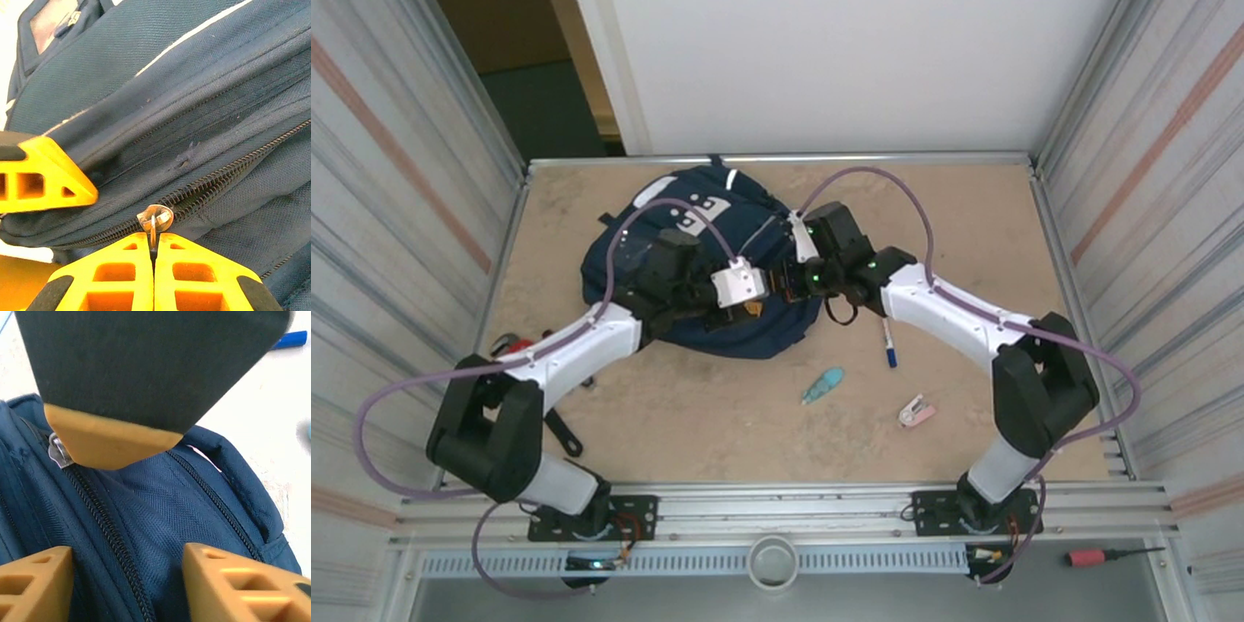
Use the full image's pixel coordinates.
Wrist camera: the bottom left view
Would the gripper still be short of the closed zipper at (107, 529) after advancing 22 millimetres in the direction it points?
no
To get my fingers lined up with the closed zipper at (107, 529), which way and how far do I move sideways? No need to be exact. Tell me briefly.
Approximately 7 millimetres left.
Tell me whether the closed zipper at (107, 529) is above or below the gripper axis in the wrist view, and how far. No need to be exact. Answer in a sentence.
Jog 4 millimetres up.
